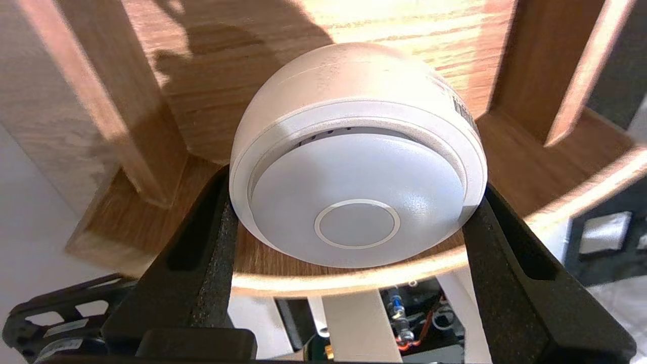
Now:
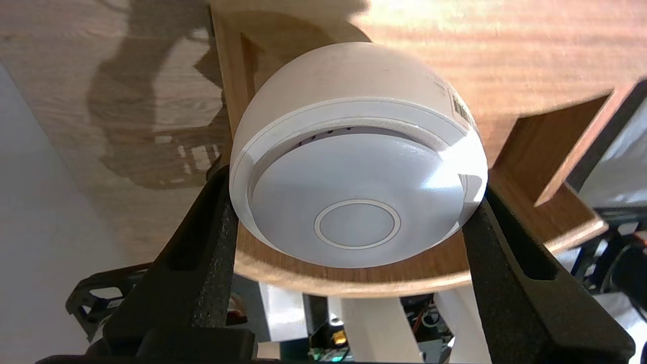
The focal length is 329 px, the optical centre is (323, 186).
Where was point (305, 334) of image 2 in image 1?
[290, 350]
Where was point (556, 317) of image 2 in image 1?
on the gripper
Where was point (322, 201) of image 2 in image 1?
moved
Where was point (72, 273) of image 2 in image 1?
hidden
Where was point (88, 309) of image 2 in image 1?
[27, 340]
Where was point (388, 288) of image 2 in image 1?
[353, 280]
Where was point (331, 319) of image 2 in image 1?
[320, 329]
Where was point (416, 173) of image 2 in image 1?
moved
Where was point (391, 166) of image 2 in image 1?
moved
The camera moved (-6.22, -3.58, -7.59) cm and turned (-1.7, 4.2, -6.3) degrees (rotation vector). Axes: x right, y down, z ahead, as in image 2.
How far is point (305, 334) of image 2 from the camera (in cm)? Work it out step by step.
In image 1: (290, 350)
Lens distortion: small
Without the rotation = (290, 350) rotated by (1.7, -4.2, 6.3) degrees = (249, 334)
Disparity in x = 249 - 305 = -56 px
Pixels from centre = 249 - 323 = -74 px
Depth = (focal length · move right - pixels from centre · move ahead) / disparity = (329 · (-6.22) - (-74) · (-7.59)) / (-56) = (-2046.38 - 561.66) / (-56) = -2608.04 / (-56) = 46.6 cm
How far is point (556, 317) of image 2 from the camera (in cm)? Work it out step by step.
In image 1: it moves with the camera, so can't triangulate
Estimated depth ≈ 7.0 cm
